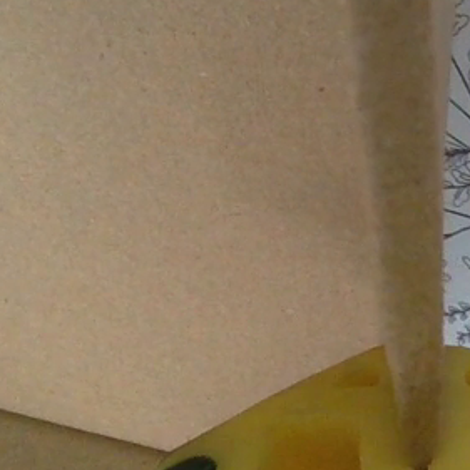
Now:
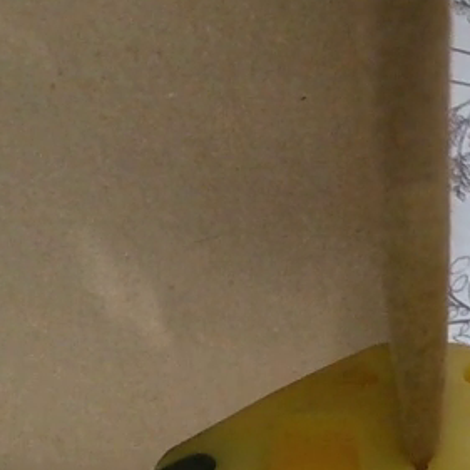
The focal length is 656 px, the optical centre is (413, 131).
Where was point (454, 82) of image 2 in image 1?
hidden
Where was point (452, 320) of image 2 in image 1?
hidden
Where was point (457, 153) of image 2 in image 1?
hidden
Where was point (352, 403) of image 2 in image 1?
on the gripper
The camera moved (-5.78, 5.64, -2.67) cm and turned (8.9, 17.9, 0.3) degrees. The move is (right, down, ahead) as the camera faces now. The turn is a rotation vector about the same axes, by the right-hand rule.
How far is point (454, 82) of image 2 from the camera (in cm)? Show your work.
Same point in image 1: hidden, so can't triangulate
Depth by eye ≈ 16.1 cm
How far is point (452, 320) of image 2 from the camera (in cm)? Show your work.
Same point in image 1: hidden, so can't triangulate
Depth by eye ≈ 16.8 cm
